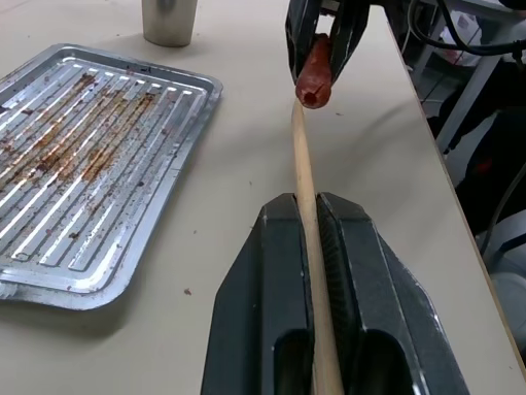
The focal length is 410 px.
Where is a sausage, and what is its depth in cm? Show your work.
Location: (315, 77)
Endpoints: (302, 71), (330, 71)
Apparent size = 330 - 302 = 28 px
Actual size ≈ 1.3 cm
Distance = focal length × actual size / apparent size = 410 × 1.3 / 28 = 19.0 cm
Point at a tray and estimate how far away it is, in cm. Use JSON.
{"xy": [68, 154], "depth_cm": 24.7}
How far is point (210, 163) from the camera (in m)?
0.268
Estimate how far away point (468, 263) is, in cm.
25.4
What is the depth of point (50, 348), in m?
0.161
